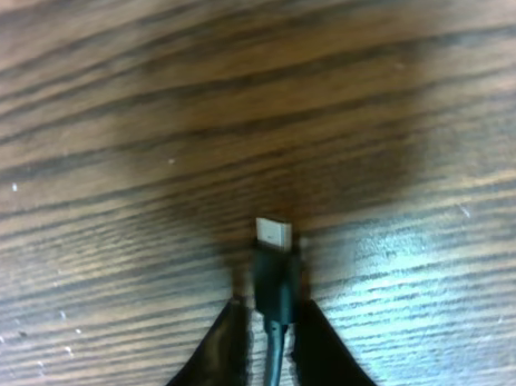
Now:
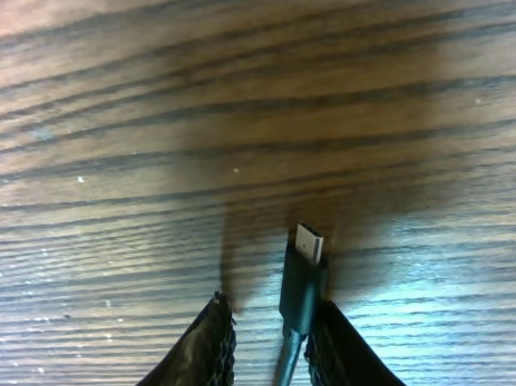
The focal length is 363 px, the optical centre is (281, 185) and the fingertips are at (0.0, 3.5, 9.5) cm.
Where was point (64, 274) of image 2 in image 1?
[13, 289]
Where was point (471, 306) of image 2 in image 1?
[426, 276]
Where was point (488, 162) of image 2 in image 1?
[420, 128]
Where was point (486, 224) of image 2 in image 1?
[427, 190]
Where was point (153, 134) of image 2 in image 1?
[81, 132]
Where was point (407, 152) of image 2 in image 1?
[337, 126]
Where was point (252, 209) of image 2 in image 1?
[194, 200]
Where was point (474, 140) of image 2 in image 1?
[402, 107]
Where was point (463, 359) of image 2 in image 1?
[427, 332]
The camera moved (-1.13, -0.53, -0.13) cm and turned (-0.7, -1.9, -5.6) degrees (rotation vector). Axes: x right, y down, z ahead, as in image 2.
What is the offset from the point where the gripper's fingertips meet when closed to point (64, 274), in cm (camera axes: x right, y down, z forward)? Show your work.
In image 1: (13, 289)
Lens distortion: small
Without the rotation = (13, 289) rotated by (0.7, 1.9, 5.6) degrees = (24, 257)
Disparity in x = 24 - 64 = -40 px
Pixels from centre = 24 - 281 = -257 px
Depth = (focal length * move right - pixels from centre * move ahead) / disparity = (363 * (-1.13) - (-257) * (-0.13)) / (-40) = (-410.19 - 33.41) / (-40) = -443.6 / (-40) = 11.1 cm
Right of the camera = (x - centre x) * depth / focal length = (64 - 281) * 11.1 / 363 = -6.6 cm
Down from the camera = (y - centre y) * depth / focal length = (274 - 185) * 11.1 / 363 = 2.7 cm
From the fingertips = (right, down, depth) - fingertips = (-6.6, 2.7, 11.1) - (0.0, 3.5, 9.5) = (-6.6, -0.8, 1.6) cm
Between the fingers? no
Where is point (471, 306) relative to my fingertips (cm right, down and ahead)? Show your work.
In image 1: (426, 276)
Lens distortion: small
Without the rotation = (426, 276) rotated by (0.7, 1.9, 5.6) degrees = (430, 287)
Disparity in x = 430 - 471 = -41 px
Pixels from centre = 430 - 281 = 149 px
Depth = (focal length * move right - pixels from centre * move ahead) / disparity = (363 * (-1.13) - 149 * (-0.13)) / (-41) = (-410.19 - (-19.37)) / (-41) = -390.82 / (-41) = 9.5 cm
Right of the camera = (x - centre x) * depth / focal length = (471 - 281) * 9.5 / 363 = 5.0 cm
Down from the camera = (y - centre y) * depth / focal length = (306 - 185) * 9.5 / 363 = 3.2 cm
From the fingertips = (right, down, depth) - fingertips = (5.0, 3.2, 9.5) - (0.0, 3.5, 9.5) = (5.0, -0.3, 0.0) cm
Between the fingers? no
